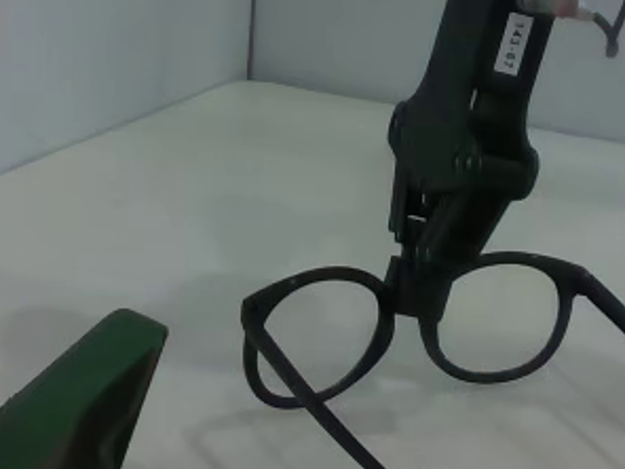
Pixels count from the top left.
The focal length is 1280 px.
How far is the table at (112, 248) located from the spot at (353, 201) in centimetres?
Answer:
15.6
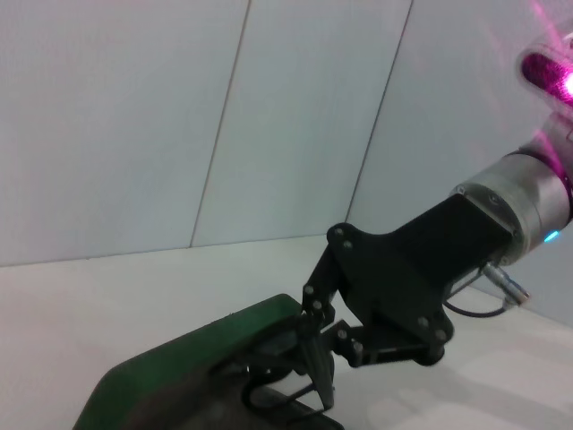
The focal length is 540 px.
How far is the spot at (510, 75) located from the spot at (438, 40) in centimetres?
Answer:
12.4
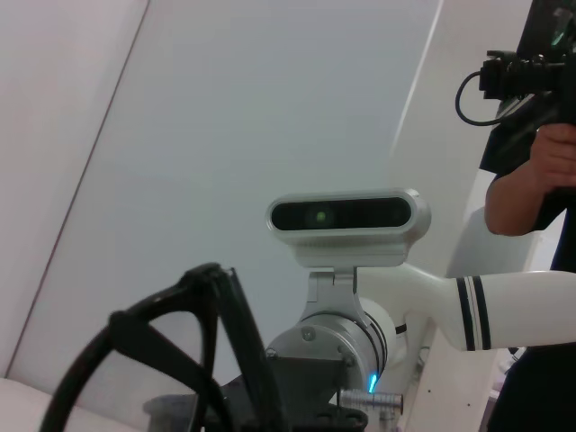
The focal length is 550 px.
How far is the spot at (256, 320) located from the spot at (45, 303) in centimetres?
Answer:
28.3
